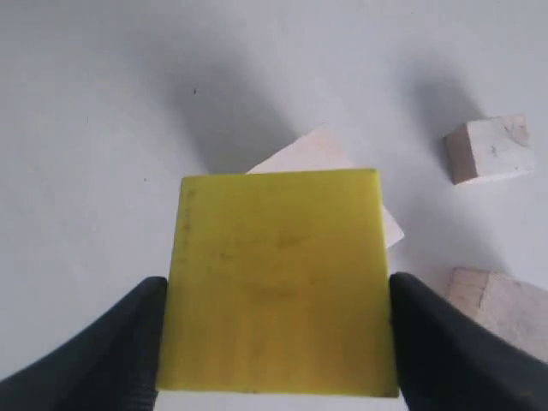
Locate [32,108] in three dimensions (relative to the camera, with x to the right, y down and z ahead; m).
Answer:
(-0.186, -0.063, 0.331)

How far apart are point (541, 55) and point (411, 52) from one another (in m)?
0.103

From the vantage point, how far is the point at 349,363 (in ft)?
0.324

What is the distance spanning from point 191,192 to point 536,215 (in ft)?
0.969

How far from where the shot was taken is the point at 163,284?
113 mm

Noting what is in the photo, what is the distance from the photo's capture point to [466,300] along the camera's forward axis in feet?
0.909

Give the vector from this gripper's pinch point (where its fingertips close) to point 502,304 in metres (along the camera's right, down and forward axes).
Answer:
(0.137, 0.036, 0.138)

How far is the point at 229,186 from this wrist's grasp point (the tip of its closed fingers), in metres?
0.037

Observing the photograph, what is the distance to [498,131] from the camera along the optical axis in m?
0.288

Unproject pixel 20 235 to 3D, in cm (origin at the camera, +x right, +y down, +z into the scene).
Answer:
(-18.6, 3.4, 31.5)

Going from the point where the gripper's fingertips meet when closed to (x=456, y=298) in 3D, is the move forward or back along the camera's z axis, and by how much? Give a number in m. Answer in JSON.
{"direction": "forward", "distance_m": 0.170}

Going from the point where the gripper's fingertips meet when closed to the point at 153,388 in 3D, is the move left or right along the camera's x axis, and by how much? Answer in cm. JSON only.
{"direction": "left", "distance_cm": 3.1}

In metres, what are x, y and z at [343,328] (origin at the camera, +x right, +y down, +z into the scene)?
(0.017, 0.033, 0.101)

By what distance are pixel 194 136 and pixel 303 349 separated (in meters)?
0.249

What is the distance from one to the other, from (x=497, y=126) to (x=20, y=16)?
37.3cm

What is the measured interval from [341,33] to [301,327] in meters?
0.290

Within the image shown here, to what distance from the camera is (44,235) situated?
31.5 cm

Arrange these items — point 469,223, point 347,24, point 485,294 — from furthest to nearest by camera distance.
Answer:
point 347,24
point 469,223
point 485,294

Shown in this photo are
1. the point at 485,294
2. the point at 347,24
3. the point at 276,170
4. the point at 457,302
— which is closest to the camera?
the point at 276,170

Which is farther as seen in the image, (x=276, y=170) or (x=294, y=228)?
(x=276, y=170)

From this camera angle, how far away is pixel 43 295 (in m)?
0.308

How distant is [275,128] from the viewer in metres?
0.328

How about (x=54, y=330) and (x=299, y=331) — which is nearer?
(x=299, y=331)

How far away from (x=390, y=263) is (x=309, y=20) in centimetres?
20.2

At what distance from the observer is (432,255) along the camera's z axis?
1.027 ft

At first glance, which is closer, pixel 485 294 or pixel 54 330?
pixel 485 294

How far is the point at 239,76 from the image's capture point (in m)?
0.335
